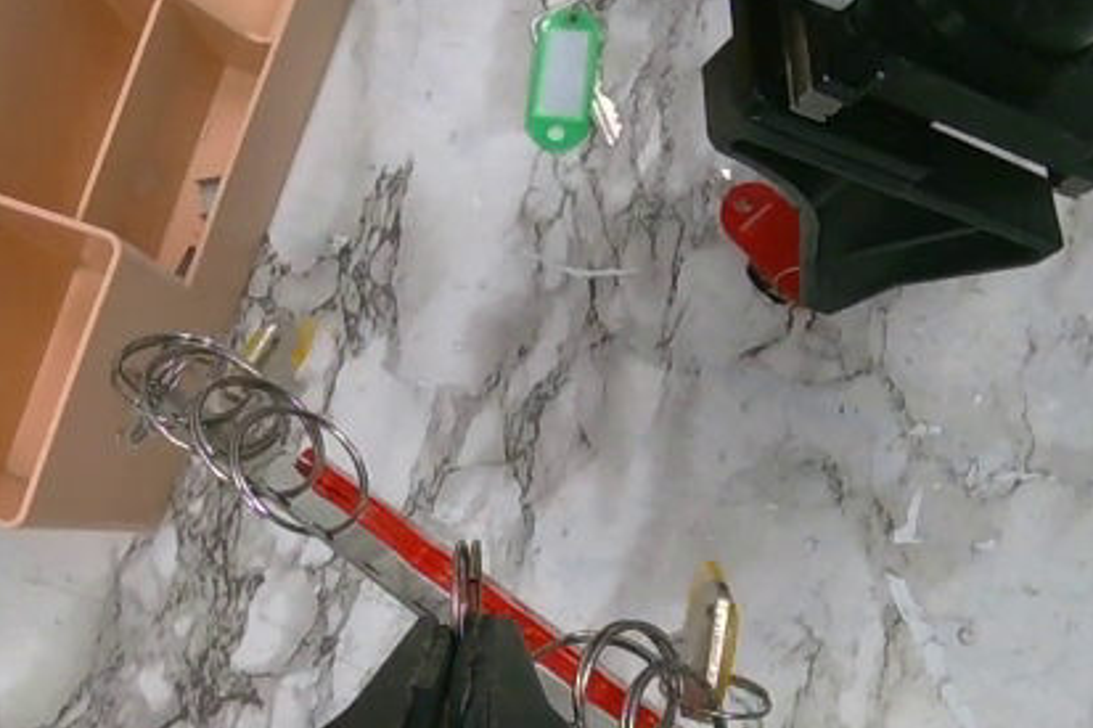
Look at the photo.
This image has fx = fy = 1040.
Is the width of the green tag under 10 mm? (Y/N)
N
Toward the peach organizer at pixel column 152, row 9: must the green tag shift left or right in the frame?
left
